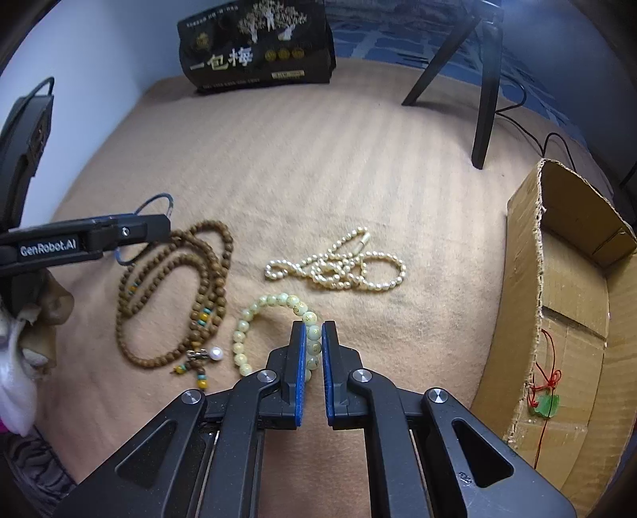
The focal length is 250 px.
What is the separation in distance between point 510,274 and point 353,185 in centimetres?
13.7

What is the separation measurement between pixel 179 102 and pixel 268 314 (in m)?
0.428

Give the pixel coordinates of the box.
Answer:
[565, 311]

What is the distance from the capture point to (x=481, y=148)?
0.181m

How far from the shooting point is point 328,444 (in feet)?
0.379

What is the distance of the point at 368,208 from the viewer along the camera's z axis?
177 mm

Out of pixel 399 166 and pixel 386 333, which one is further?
pixel 399 166

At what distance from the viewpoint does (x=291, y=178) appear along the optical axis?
7.86 inches

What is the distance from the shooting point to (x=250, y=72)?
269mm

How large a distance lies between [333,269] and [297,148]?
13.1 centimetres

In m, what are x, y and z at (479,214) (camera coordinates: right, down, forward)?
(0.136, -0.041, 0.165)

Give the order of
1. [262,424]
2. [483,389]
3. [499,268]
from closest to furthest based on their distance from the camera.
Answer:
[262,424], [483,389], [499,268]

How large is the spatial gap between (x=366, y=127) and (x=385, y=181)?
8.0 centimetres

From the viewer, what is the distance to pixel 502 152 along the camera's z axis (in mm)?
192

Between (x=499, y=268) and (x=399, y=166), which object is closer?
(x=499, y=268)

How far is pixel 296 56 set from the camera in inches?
9.47

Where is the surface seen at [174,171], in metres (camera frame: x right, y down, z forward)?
(-0.158, -0.106, 0.232)

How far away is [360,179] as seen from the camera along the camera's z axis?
191 mm
